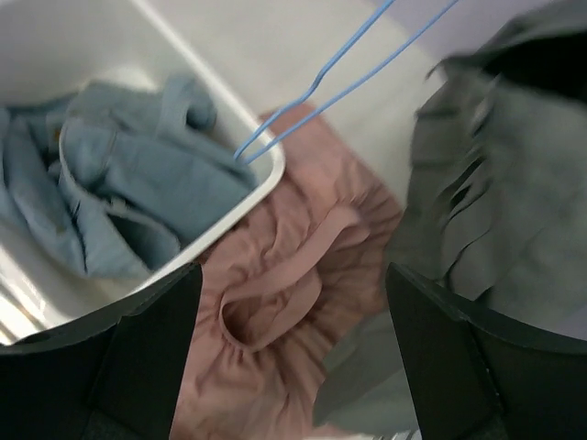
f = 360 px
Work out how far left or right the pink skirt located at (284, 311) is from the claw. Give it in centimeters. Answer: left 1.3
how far till the fingertips are even with the pink skirt located at (284, 311)
Give it in centimeters. Digits only. Answer: 12.4
